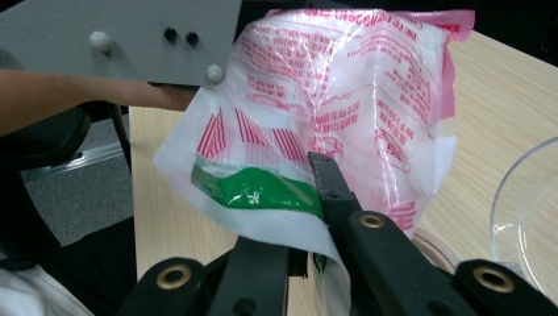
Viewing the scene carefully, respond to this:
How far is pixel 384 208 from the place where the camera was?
0.107 metres

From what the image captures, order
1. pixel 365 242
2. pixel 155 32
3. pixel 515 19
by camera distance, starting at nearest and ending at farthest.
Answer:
1. pixel 365 242
2. pixel 155 32
3. pixel 515 19

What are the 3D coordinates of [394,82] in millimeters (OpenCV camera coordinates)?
(53, -34, 130)

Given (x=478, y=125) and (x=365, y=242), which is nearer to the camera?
(x=365, y=242)

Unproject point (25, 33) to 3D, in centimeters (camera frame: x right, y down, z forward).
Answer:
(-6.9, -3.4, 7.7)

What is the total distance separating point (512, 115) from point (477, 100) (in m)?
0.043

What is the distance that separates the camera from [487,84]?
1.303ft

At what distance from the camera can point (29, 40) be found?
7.8cm

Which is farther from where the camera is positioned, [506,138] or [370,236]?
[506,138]

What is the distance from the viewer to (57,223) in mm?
1068

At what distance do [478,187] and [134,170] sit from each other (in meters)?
0.378

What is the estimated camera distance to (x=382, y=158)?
0.115m

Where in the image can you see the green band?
(259,188)

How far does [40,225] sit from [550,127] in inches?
26.83

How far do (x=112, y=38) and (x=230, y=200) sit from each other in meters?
0.060

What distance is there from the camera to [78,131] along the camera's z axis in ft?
1.053

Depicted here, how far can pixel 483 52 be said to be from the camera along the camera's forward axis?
1.495 feet

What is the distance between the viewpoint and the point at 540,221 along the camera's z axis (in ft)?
0.841

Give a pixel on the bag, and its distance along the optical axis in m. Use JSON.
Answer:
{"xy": [342, 112], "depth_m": 0.130}
